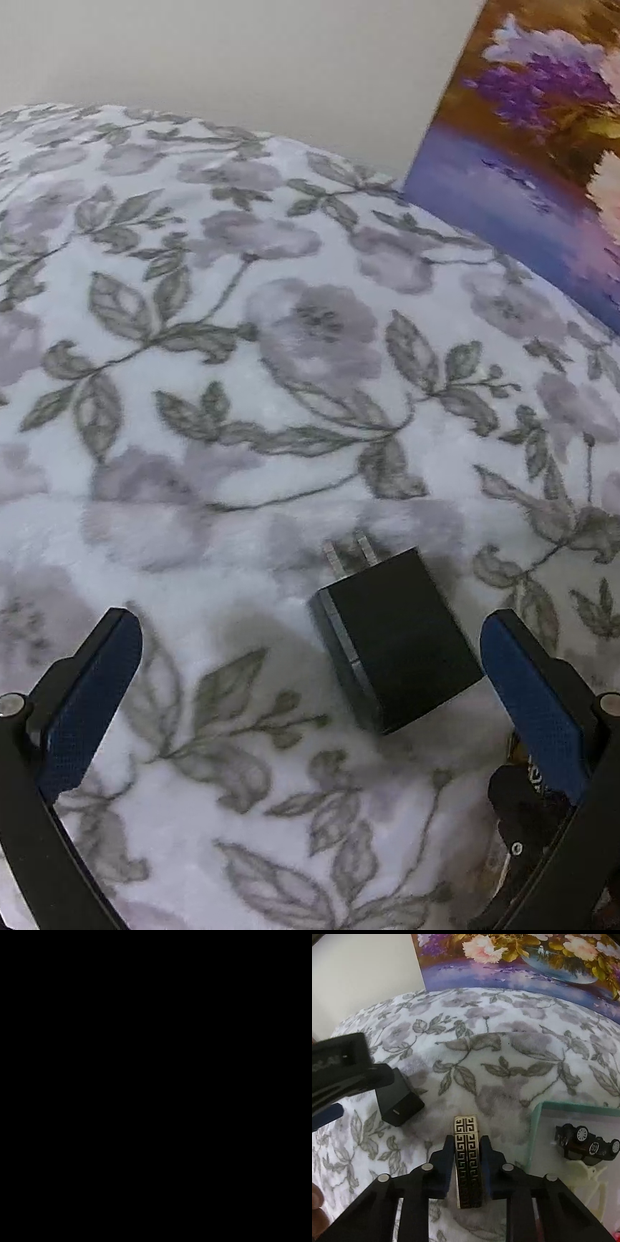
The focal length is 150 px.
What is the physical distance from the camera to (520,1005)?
21.3 cm

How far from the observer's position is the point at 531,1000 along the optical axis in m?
0.22

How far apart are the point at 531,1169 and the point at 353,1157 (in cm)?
20.8

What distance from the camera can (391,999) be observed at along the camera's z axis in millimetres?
345

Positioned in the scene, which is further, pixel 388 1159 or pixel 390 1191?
pixel 388 1159

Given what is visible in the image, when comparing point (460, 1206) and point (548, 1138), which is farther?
point (548, 1138)

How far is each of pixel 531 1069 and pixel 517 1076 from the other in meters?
0.02

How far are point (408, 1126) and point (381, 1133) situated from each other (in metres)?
0.04

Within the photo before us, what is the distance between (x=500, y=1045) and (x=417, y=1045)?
119mm

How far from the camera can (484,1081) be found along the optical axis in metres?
0.15

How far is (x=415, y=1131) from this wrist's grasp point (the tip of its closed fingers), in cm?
5.5

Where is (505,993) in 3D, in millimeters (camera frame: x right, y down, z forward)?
(79, -190, 240)

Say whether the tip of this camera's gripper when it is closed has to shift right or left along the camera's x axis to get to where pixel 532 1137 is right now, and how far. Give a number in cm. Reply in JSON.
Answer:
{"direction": "right", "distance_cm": 4.7}

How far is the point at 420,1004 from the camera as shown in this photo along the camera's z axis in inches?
10.73

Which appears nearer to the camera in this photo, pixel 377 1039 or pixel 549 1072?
pixel 549 1072

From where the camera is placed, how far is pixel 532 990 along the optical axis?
236mm

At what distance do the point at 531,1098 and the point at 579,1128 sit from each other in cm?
6.1

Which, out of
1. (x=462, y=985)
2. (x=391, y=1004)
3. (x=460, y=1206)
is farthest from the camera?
(x=391, y=1004)

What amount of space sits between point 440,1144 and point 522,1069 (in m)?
0.12

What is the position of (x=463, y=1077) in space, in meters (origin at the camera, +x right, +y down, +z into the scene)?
(-0.002, -0.012, 0.159)

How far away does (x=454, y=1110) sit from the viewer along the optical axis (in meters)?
0.14

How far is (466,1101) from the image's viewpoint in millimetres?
146

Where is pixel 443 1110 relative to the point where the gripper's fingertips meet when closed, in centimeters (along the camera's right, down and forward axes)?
(-2.4, -2.5, 2.0)

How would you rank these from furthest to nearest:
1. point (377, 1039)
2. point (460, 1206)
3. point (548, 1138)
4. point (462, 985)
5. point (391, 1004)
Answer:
point (391, 1004) > point (462, 985) > point (377, 1039) > point (548, 1138) > point (460, 1206)

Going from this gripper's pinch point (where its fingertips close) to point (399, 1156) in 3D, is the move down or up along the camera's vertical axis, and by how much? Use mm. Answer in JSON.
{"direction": "down", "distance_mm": 22}

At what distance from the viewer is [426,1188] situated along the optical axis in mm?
59

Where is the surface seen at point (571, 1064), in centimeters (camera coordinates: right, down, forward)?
(12.9, -3.2, 14.4)
